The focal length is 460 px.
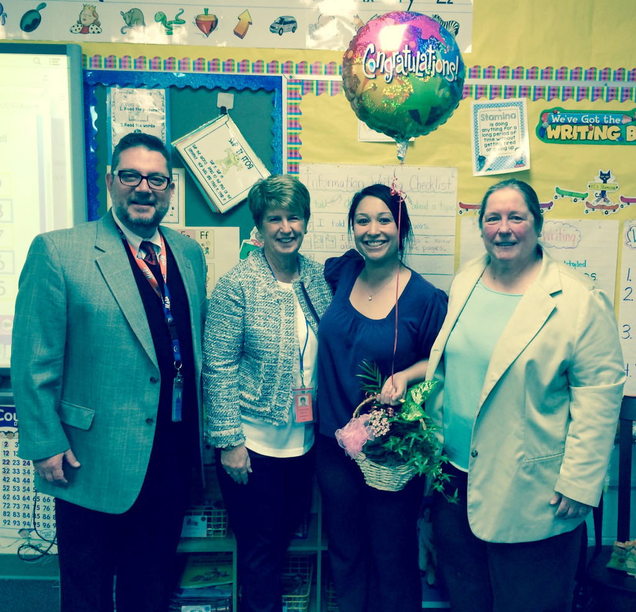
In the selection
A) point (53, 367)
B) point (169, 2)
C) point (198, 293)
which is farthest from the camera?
point (169, 2)

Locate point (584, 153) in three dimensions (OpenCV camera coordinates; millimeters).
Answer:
(1191, -681, 2051)

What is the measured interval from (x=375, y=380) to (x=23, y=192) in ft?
5.42

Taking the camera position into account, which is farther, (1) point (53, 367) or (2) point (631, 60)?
(2) point (631, 60)

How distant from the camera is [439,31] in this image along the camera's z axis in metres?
1.33

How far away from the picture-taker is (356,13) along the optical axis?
196 cm

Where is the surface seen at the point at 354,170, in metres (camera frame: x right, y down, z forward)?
(0.16, -0.60, 2.03)

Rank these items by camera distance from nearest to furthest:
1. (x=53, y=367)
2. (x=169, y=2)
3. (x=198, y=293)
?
1. (x=53, y=367)
2. (x=198, y=293)
3. (x=169, y=2)

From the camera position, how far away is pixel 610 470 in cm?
213

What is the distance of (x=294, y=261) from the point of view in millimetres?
1684

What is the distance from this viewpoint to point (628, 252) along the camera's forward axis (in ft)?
6.87

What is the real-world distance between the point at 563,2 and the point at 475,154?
742mm

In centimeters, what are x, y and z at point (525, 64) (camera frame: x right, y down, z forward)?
(91, -106, 201)

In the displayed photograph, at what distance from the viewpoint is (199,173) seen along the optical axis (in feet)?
6.59

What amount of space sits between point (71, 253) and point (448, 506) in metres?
1.41

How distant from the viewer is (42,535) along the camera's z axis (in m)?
2.11

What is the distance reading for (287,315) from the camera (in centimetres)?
158

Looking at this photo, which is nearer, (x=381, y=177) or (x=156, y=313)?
(x=156, y=313)

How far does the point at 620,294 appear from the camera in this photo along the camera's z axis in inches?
83.3

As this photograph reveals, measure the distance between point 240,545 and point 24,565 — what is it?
1228mm

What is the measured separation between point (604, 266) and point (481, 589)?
1.49 meters

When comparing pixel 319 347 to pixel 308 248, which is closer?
pixel 319 347

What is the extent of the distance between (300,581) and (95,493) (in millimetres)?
958
